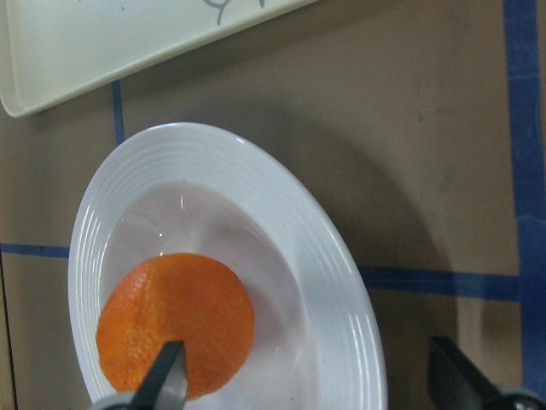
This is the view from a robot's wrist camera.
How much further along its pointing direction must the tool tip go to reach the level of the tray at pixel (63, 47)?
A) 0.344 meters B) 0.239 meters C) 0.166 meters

C

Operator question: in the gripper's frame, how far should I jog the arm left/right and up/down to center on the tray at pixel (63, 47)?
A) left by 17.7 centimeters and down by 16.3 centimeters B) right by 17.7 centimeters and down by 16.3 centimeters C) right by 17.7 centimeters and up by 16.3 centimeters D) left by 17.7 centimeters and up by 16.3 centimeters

D

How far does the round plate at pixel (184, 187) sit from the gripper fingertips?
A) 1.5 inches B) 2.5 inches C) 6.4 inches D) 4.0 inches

D

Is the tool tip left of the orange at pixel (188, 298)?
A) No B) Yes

A

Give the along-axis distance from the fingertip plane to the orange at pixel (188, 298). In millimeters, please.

19 millimeters

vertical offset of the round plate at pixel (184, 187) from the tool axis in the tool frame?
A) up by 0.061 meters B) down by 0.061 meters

A

